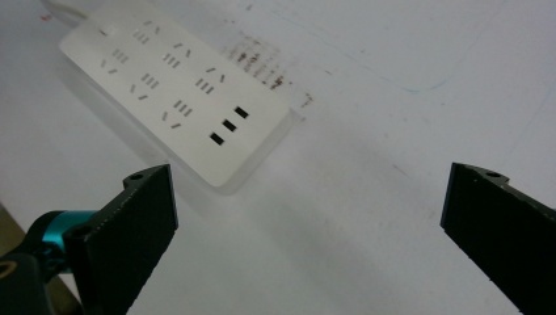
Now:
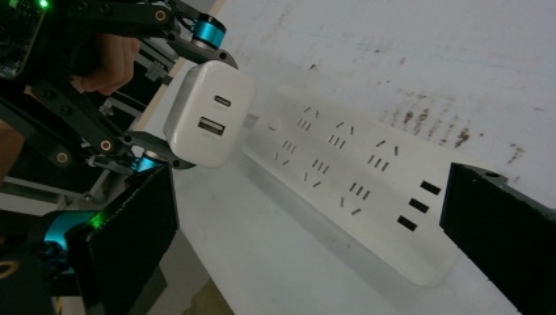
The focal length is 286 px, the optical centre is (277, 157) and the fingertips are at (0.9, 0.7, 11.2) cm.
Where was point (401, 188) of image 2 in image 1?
[219, 110]
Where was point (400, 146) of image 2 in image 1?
[226, 75]
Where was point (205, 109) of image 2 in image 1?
out of view
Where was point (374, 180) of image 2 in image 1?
[198, 100]
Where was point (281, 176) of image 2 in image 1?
[105, 84]
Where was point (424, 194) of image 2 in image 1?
[235, 117]
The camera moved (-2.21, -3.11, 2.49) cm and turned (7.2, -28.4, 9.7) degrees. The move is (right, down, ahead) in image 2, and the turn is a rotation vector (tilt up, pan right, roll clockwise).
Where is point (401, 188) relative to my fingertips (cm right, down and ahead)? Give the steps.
Match in image 1: (219, 110)
Lens distortion: small
Corrected for the turn = (219, 110) rotated by (-7.2, 28.4, -9.7) degrees = (359, 145)
Disparity in y = 145 - 188 = -43 px
Pixels from centre = 145 - 157 = -12 px
Depth = (focal length * move down - pixels from centre * move ahead) / disparity = (286 * (-3.11) - (-12) * 2.49) / (-43) = (-889.46 - (-29.88)) / (-43) = -859.58 / (-43) = 20.0 cm
Right of the camera = (x - centre x) * depth / focal length = (401 - 277) * 20.0 / 286 = 8.7 cm
Down from the camera = (y - centre y) * depth / focal length = (188 - 157) * 20.0 / 286 = 2.2 cm
From the fingertips = (right, down, depth) - fingertips = (8.7, 2.2, 20.0) - (0.9, 0.7, 11.2) = (7.8, 1.5, 8.8) cm
Between the fingers? no
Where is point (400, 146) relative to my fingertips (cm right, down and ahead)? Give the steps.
Match in image 1: (226, 75)
Lens distortion: small
Corrected for the turn = (226, 75) rotated by (-7.2, 28.4, -9.7) degrees = (360, 109)
Disparity in x = 360 - 400 = -40 px
Pixels from centre = 360 - 277 = 83 px
Depth = (focal length * move right - pixels from centre * move ahead) / disparity = (286 * (-2.21) - 83 * 2.49) / (-40) = (-632.06 - 206.67) / (-40) = -838.73 / (-40) = 21.0 cm
Right of the camera = (x - centre x) * depth / focal length = (400 - 277) * 21.0 / 286 = 9.0 cm
Down from the camera = (y - centre y) * depth / focal length = (146 - 157) * 21.0 / 286 = -0.8 cm
From the fingertips = (right, down, depth) - fingertips = (9.0, -0.8, 21.0) - (0.9, 0.7, 11.2) = (8.1, -1.5, 9.8) cm
Between the fingers? no
